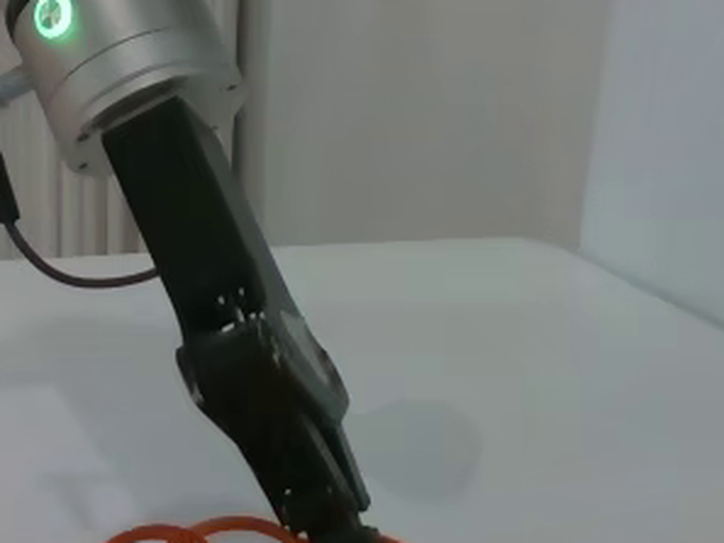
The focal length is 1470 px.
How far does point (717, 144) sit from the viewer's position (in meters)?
0.770

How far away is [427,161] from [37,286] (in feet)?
1.487

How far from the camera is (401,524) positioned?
509 millimetres

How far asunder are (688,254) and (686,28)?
11.9 cm

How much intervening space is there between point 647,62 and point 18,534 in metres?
0.485

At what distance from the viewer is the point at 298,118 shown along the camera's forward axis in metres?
1.426

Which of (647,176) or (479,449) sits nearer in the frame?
(479,449)

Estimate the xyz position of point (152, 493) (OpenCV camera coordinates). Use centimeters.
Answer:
(-7.4, 7.8, 51.6)

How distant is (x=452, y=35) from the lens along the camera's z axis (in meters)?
1.088

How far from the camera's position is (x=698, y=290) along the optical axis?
78.8cm

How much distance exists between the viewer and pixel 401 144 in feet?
3.898

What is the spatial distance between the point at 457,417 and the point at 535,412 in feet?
0.115

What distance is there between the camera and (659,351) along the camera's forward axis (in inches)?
27.99

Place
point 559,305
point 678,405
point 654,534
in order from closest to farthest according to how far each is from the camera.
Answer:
point 654,534, point 678,405, point 559,305

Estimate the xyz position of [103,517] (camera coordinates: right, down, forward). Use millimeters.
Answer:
(-87, 83, 494)

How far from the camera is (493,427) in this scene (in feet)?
1.971

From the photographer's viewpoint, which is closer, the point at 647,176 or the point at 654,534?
the point at 654,534

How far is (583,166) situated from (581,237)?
0.043 meters

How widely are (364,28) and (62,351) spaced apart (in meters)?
0.664

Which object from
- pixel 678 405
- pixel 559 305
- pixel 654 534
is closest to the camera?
pixel 654 534

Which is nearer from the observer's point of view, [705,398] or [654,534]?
[654,534]

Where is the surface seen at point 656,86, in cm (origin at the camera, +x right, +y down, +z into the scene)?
(15.9, -10.1, 82.1)

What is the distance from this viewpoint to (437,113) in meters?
1.116
